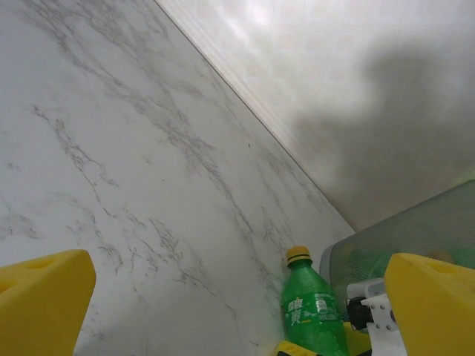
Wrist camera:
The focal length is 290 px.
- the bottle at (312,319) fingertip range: 0.269 meters
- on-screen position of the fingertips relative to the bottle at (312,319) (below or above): above
